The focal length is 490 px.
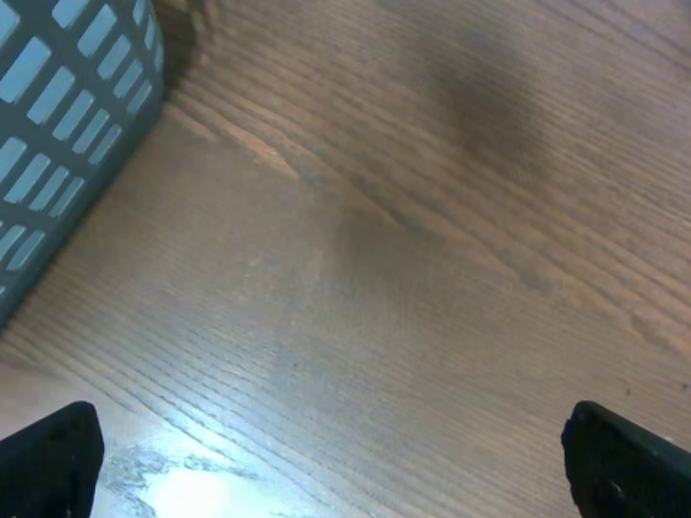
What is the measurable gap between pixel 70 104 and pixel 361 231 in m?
0.182

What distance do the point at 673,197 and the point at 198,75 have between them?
13.46 inches

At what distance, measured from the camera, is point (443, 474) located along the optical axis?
307 millimetres

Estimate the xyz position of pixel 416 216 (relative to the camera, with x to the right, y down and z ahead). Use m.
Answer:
(0.047, -0.029, 0.329)

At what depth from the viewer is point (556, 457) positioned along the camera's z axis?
31.3cm

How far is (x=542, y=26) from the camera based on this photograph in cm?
35.4

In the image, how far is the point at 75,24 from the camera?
19.0 centimetres

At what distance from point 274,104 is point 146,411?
221 mm

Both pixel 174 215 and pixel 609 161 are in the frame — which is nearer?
pixel 174 215

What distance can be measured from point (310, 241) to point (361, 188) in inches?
1.98

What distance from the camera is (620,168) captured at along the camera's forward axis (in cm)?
34.2

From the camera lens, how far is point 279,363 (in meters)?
0.311

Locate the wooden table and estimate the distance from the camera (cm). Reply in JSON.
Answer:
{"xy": [444, 259], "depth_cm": 32.6}

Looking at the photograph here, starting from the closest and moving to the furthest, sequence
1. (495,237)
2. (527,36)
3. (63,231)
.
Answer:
1. (63,231)
2. (495,237)
3. (527,36)

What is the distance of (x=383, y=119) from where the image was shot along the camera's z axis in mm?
337

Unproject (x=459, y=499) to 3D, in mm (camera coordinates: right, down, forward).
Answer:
(72, 152, 306)

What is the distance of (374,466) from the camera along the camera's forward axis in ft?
1.002
